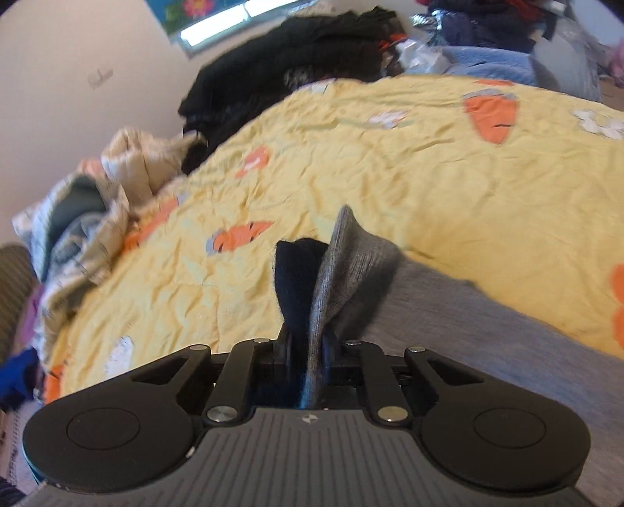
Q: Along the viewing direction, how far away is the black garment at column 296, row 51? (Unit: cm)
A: 62.8
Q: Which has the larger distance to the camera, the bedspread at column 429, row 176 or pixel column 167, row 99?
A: pixel column 167, row 99
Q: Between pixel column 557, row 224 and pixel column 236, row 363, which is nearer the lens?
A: pixel column 236, row 363
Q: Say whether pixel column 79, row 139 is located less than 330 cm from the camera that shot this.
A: Yes
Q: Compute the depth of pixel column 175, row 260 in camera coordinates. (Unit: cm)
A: 38.6
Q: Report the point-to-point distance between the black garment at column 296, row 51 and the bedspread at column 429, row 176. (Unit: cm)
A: 59.7
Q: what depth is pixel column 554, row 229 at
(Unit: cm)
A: 18.6
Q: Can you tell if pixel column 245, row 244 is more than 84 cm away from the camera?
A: No
